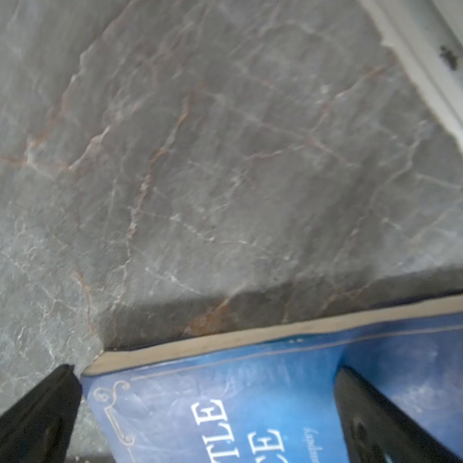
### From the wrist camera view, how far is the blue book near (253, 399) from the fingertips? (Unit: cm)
2.2

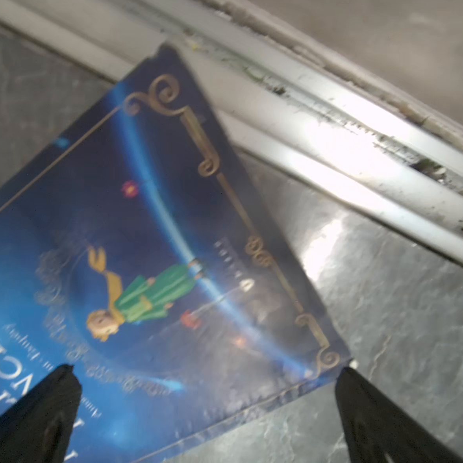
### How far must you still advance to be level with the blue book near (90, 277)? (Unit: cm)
2.9

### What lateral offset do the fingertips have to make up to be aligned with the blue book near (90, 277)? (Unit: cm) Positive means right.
-4.7

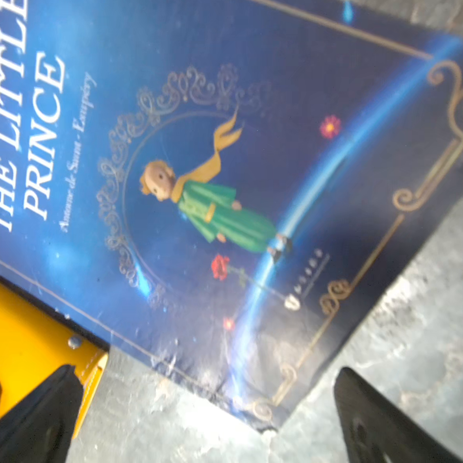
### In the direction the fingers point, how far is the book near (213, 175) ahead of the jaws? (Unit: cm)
3.1

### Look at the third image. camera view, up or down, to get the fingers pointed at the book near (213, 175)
up

